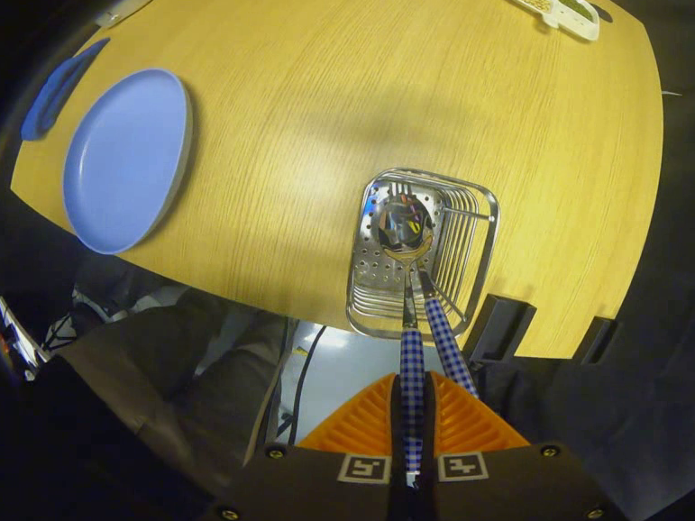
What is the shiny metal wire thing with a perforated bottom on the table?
A metal wire basket
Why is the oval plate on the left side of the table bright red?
The plate on the left isn't red; it's light blue.
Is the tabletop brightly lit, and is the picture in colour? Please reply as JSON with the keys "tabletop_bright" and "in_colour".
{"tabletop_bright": true, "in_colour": true}
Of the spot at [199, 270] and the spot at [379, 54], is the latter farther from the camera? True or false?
False.
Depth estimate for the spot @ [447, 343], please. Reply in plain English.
It's roughly 14.0 cm from the lens.
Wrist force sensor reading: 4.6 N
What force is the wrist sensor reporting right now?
4.6 N
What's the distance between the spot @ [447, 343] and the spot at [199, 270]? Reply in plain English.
roughly 24.5 cm
